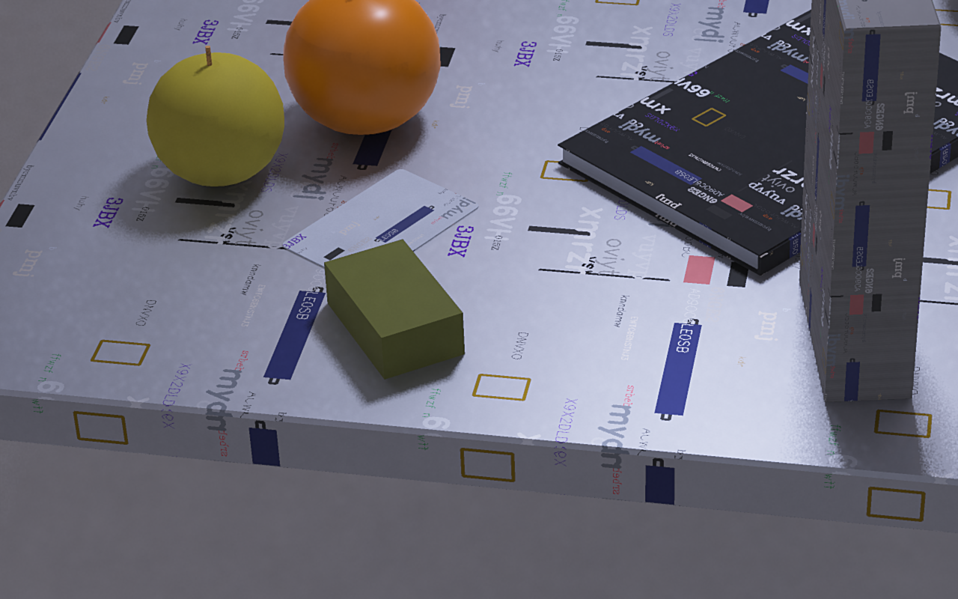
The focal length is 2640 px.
### Distance of point <203, 477> from the lens? Give it in millimeters.
Approximately 2291mm.

### How far is the card at <382, 219> from the block at <394, 308>? Give it in millimeters.
Looks like 109mm.

### If I'm looking through this camera, how far away is the card at <382, 219>? Give it in millimeters.
Approximately 1287mm.

### Let me know the depth of point <903, 300>. Give it in millimeters.
Somewhere near 1128mm.

